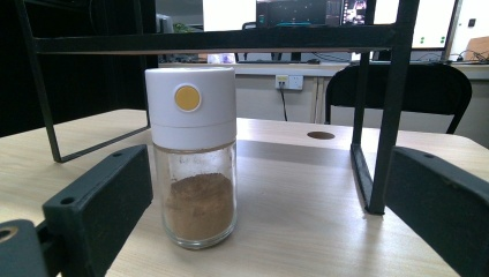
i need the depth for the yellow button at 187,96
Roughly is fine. The z-distance from the camera to the yellow button at 187,96 is 18 cm.
